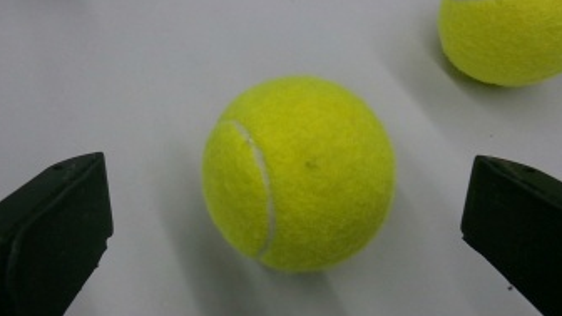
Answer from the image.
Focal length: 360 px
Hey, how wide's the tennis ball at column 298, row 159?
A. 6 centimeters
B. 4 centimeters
A
